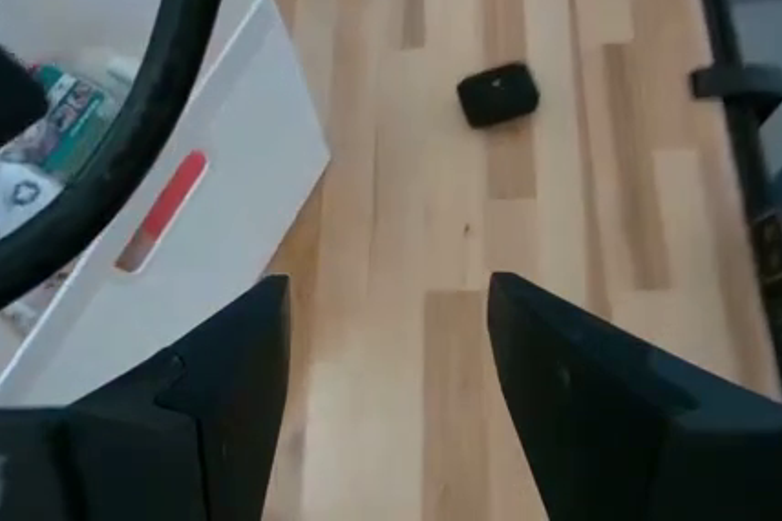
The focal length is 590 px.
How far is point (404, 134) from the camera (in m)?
0.523
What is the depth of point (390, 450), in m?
0.431
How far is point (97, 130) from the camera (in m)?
0.543
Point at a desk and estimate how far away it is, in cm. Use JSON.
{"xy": [576, 229], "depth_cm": 45.7}
